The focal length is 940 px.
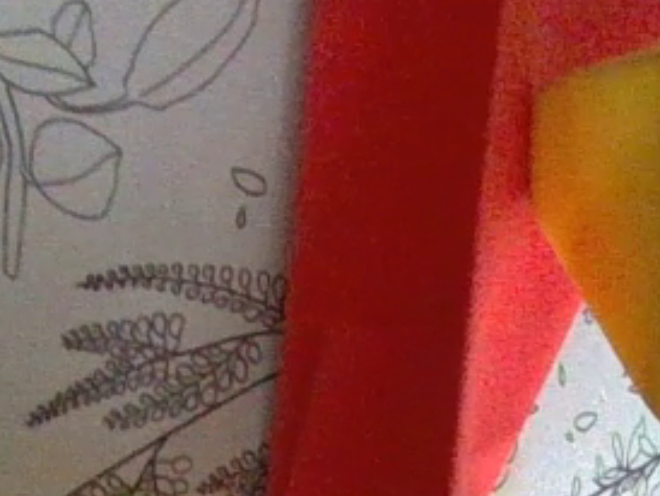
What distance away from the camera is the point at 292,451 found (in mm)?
104

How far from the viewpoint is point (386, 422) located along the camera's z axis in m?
0.105

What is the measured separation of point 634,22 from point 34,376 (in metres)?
0.084

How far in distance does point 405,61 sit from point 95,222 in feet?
0.124

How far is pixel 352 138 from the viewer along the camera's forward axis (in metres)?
0.105

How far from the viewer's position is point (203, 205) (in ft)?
0.326

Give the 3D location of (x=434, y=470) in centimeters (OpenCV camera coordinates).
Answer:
(1.2, 2.6, 10.6)

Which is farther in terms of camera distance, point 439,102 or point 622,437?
point 622,437

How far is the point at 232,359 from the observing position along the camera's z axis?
10.2cm

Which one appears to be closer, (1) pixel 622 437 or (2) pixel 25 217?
(2) pixel 25 217

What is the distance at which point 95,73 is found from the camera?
0.092m

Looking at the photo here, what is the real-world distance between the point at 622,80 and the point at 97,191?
0.050 metres

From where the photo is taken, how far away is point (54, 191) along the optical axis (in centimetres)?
9.0

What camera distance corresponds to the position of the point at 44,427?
89 millimetres

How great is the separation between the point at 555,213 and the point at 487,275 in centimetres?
1.2

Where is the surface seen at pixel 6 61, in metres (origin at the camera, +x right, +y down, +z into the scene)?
(-0.029, -0.016, 0.087)

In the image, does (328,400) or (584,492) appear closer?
(328,400)

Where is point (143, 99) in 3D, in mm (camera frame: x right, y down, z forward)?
(-18, -14, 95)

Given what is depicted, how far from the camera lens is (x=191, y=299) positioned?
0.099m

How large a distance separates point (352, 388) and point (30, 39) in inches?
1.90

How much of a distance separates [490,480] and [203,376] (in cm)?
4.6
